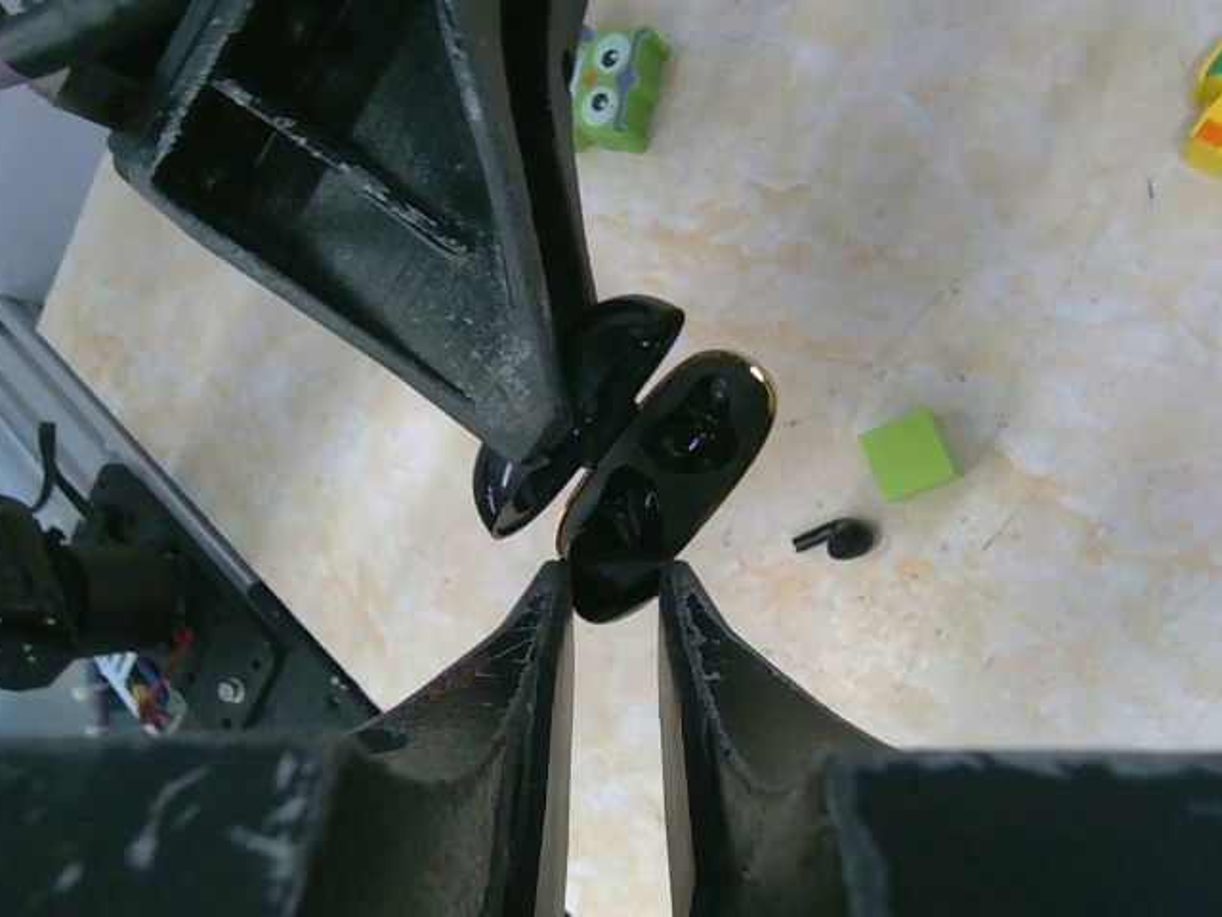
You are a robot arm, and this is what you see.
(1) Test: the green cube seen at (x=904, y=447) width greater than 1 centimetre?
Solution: Yes.
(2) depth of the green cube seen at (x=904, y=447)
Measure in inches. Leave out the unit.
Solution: 11.1
